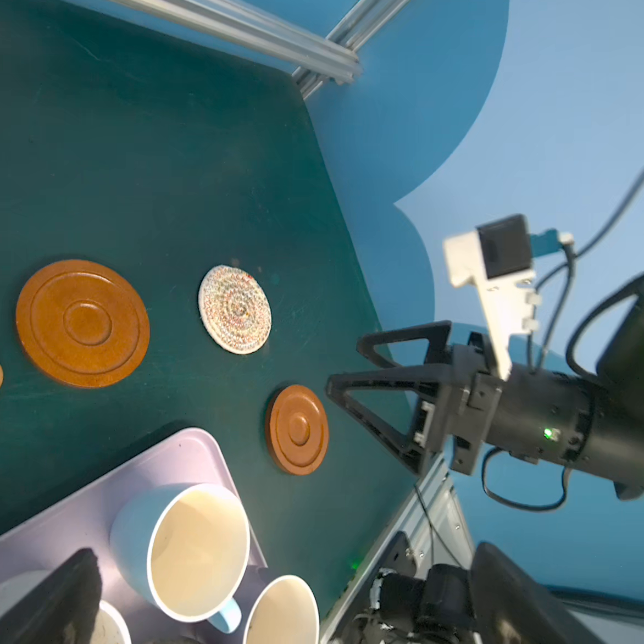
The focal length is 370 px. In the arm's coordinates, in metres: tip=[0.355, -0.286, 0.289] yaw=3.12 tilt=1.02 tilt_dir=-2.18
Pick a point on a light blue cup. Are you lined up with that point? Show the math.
Light blue cup: pixel (180, 528)
Where the gripper would land if lowered straight down: (43, 510)
Gap right in the picture ≈ 0.106 m
Gap up in the picture ≈ -0.019 m
Picture right, in the arm's axes = (cos(yaw), sin(yaw)) = (cos(3.12), sin(3.12)) = (-1.000, 0.022)
Picture up, in the arm's axes = (-sin(yaw), cos(yaw)) = (-0.022, -1.000)
Move = gap right × picture right + gap up × picture up = 0.106 × (-1.000, 0.022) + (-0.019) × (-0.022, -1.000) = (-0.106, 0.021) m
Target = tip + move = (0.355, -0.286) + (-0.106, 0.021) = (0.249, -0.265) m
Distance to move = √((-0.106)² + 0.021²) = 0.108 m
Lined up (within 0.02 m)? 0.108 ≥ 0.02, so no
